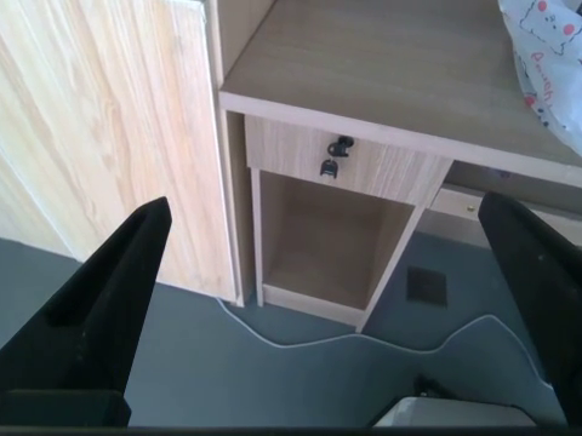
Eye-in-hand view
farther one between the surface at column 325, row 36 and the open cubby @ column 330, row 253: The open cubby @ column 330, row 253
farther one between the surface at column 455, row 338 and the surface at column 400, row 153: The surface at column 455, row 338
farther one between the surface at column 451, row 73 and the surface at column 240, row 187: The surface at column 240, row 187
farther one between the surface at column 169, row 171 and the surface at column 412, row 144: The surface at column 169, row 171
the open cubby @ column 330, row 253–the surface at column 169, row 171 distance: 50.2 centimetres
